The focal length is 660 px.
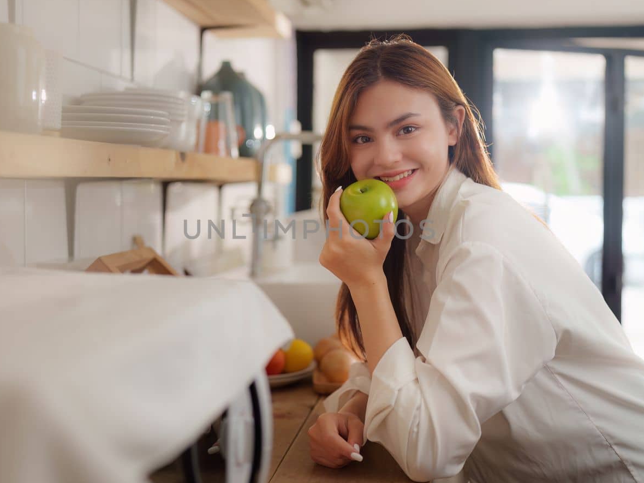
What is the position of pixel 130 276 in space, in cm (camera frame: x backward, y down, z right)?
(-68, 4, -20)

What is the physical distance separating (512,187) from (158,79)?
203 cm

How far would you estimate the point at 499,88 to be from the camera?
3.15 metres

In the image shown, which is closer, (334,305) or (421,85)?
(421,85)

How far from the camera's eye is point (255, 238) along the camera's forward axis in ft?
7.01

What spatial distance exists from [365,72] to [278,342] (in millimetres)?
786

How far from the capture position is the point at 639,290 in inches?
137

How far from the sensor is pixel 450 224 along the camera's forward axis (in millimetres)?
1100

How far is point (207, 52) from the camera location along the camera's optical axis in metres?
2.04

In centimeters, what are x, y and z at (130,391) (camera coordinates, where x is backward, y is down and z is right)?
(-42, 10, -12)

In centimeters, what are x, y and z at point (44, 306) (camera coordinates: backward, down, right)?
(-54, 5, -23)

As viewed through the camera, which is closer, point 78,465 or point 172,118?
point 78,465

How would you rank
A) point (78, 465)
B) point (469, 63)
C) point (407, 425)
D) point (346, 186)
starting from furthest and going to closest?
point (469, 63), point (346, 186), point (407, 425), point (78, 465)

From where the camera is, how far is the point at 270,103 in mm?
2964

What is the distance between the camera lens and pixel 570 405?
107cm

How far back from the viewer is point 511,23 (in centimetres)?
299

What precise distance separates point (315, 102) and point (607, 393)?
2.42 meters

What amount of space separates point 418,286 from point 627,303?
269 centimetres

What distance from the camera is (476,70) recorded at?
3053mm

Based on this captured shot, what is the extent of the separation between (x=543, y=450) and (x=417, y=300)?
1.35ft

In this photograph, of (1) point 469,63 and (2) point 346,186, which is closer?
(2) point 346,186

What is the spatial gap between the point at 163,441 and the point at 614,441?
888 millimetres

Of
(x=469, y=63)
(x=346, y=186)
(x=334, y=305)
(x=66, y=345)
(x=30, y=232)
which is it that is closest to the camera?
(x=66, y=345)
